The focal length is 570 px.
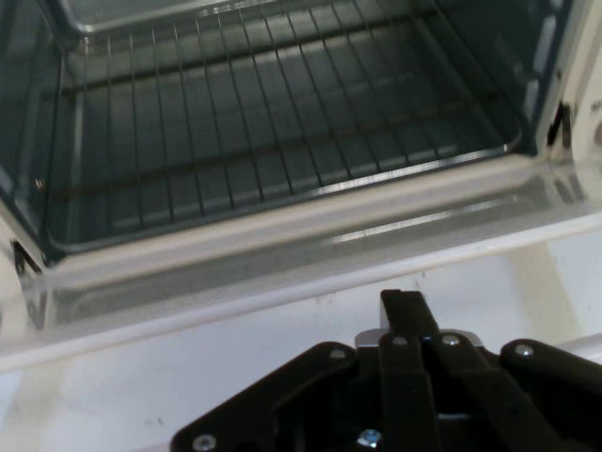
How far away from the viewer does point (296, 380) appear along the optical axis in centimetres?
12.0

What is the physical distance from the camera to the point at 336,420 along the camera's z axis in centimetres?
12.9

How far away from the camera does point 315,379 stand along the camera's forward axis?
12.0 centimetres
